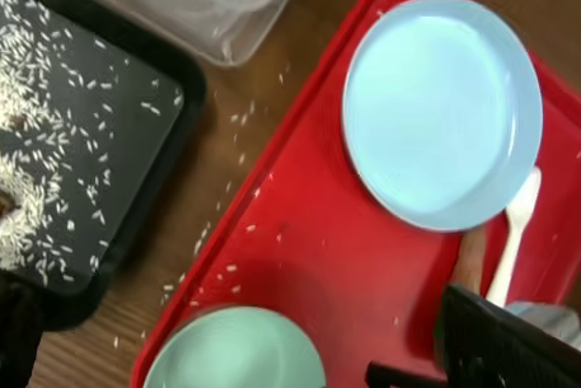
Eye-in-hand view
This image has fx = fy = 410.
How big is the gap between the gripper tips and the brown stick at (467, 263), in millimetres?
306
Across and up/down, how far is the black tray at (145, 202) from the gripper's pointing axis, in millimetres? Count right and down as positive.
-62, 76
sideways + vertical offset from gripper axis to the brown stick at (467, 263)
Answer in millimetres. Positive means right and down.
186, 150
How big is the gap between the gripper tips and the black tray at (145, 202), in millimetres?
194
